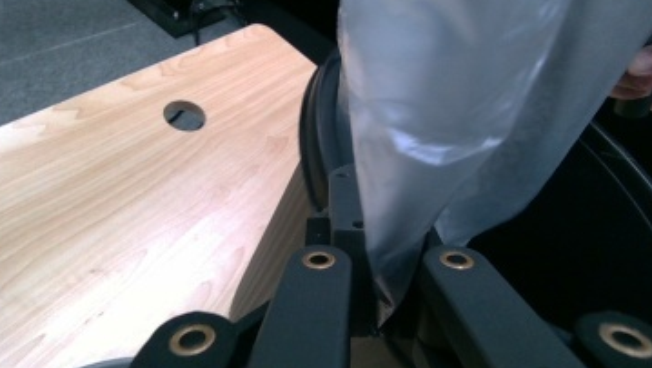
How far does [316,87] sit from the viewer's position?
0.172 m

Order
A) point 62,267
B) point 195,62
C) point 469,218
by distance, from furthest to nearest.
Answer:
point 195,62 → point 62,267 → point 469,218

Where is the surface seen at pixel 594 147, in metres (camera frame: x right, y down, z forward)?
(0.190, -0.026, 0.274)

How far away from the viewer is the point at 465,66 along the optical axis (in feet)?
0.214

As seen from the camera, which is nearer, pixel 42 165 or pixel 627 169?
pixel 627 169

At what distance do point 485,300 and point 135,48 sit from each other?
1567mm

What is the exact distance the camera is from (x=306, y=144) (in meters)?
0.160

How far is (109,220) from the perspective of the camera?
370 mm

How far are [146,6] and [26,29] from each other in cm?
40.9

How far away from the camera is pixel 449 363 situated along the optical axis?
2.78 inches

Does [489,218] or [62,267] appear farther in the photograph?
[62,267]

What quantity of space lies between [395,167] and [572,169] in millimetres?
268

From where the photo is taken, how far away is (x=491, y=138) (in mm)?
74

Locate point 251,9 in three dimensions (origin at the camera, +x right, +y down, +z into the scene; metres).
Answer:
(-0.304, -0.713, 1.594)

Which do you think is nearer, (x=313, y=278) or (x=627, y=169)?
(x=313, y=278)

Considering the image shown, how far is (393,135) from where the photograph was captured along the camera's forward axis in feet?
0.243

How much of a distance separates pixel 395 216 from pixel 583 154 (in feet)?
0.868

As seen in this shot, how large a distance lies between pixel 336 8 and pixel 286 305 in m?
1.493

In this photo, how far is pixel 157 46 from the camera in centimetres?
142.0

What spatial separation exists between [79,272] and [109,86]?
0.227m

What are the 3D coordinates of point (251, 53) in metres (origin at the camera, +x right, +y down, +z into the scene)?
(-0.112, -0.197, 0.590)

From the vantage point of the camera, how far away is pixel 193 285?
1.209 ft

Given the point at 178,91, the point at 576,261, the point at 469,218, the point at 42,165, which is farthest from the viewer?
the point at 178,91
